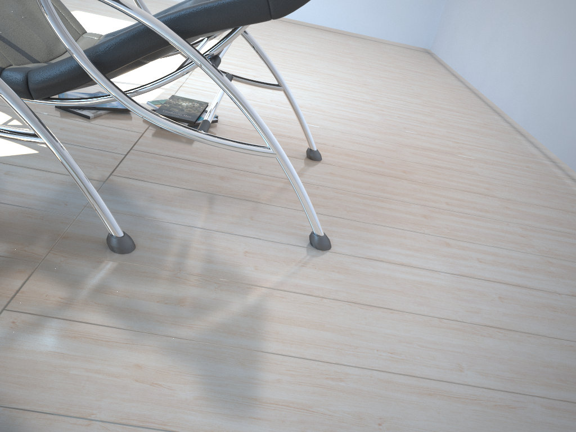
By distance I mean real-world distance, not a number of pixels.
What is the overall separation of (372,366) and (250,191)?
2.95 ft

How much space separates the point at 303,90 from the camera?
3.36 m

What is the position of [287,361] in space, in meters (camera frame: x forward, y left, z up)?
(1.18, 0.00, -0.35)

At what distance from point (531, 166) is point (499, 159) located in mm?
193

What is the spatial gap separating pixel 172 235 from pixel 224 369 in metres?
0.55

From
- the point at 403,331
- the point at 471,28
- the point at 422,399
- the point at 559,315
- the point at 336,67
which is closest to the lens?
the point at 422,399

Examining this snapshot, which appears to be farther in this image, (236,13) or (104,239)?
(104,239)

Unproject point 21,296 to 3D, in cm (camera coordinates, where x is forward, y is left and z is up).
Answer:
(119, 64, -19)

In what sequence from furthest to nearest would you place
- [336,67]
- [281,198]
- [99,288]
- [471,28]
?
1. [471,28]
2. [336,67]
3. [281,198]
4. [99,288]

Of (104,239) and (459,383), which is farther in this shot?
(104,239)

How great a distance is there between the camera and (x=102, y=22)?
3895 mm

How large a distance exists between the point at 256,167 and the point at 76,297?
105cm

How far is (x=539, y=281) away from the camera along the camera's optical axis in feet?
5.78

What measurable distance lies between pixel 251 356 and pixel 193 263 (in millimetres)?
380

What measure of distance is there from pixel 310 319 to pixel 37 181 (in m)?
1.03

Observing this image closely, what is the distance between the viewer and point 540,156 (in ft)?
10.3

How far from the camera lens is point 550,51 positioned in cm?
334

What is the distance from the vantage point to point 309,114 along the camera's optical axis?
9.58ft

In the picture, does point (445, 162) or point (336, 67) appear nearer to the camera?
point (445, 162)

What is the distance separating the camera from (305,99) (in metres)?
3.18

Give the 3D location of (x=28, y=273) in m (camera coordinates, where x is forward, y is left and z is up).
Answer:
(1.27, 0.66, -0.15)

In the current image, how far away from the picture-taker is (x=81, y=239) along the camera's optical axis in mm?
1439

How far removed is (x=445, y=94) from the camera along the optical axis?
4.15m
